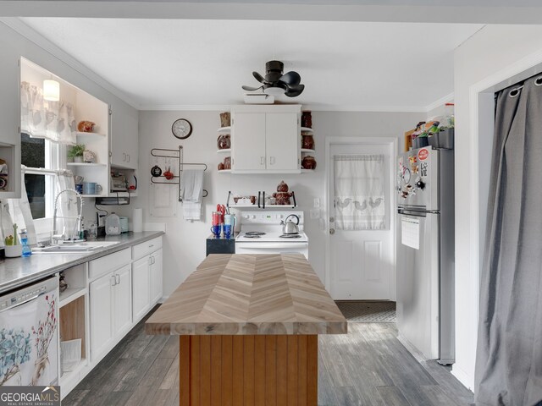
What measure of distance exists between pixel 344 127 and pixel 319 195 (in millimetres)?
896

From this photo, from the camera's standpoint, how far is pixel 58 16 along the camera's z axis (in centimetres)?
146

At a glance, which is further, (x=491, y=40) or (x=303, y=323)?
(x=491, y=40)

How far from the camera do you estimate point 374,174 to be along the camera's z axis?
4.37m

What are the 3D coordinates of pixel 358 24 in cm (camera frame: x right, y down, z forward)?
(56, -115, 225)

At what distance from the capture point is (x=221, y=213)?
4102 millimetres

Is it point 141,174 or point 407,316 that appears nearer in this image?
point 407,316

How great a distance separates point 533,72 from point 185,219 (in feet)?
11.5

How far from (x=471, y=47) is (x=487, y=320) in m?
1.82

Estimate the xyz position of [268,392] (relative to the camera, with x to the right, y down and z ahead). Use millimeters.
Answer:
(-12, 751, 1382)

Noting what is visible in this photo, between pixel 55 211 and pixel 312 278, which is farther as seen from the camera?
pixel 55 211

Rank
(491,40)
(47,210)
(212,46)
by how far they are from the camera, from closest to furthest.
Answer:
(491,40) → (212,46) → (47,210)

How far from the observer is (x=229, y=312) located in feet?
4.04

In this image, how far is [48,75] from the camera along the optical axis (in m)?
2.88

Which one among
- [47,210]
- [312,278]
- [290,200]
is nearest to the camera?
[312,278]

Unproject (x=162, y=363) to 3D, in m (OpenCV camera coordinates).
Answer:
(-0.87, 1.28, 2.80)

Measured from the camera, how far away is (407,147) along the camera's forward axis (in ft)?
13.9

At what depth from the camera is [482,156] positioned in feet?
7.49

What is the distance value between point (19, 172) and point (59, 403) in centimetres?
141

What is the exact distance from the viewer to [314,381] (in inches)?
54.9

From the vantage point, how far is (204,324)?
3.74 ft

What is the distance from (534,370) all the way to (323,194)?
273 centimetres

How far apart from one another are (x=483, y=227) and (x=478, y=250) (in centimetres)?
15
